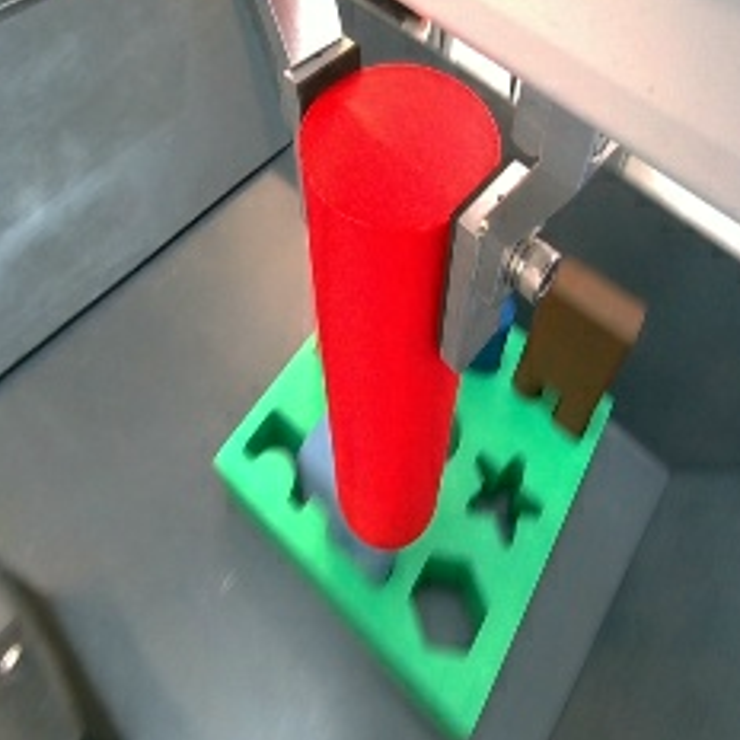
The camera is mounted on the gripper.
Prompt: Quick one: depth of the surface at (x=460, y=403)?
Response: 40.5 centimetres

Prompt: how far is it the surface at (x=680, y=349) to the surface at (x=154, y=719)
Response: 44.8 centimetres

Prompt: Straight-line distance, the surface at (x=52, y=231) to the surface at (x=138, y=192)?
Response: 8.6 centimetres

